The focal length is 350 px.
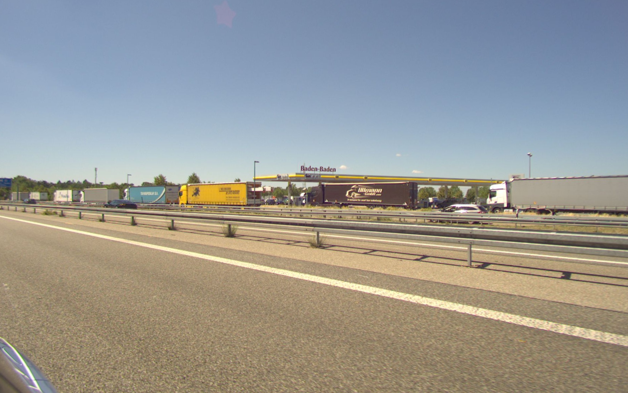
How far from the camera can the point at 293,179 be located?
189ft

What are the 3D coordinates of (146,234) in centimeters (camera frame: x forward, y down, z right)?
(1303, 139, -632)

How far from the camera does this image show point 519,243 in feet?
20.8

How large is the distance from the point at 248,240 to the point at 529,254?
25.9 ft

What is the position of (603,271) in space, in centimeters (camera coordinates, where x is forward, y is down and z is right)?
(681, 136, 545)

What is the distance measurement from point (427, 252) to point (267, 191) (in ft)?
120

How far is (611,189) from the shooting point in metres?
33.1

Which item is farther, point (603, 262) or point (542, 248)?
point (603, 262)

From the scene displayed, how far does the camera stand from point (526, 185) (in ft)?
125

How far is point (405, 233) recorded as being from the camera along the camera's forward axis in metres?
7.72

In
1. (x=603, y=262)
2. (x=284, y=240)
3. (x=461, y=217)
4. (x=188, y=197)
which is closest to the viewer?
(x=603, y=262)

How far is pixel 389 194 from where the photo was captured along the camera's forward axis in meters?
46.1

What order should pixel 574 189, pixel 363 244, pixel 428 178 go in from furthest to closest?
pixel 428 178
pixel 574 189
pixel 363 244

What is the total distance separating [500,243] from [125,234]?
12.4 m

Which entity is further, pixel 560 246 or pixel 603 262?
pixel 603 262

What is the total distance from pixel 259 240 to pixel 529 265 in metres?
7.31

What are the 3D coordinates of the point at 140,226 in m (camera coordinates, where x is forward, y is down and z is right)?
(17.44, 1.45, -8.78)

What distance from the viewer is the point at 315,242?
10.5 metres

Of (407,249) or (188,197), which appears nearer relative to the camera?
(407,249)

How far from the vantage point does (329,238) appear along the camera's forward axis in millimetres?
11959

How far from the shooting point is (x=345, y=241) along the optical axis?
11.4 m

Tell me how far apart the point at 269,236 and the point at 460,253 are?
253 inches

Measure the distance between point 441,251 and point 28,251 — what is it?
11.0 m
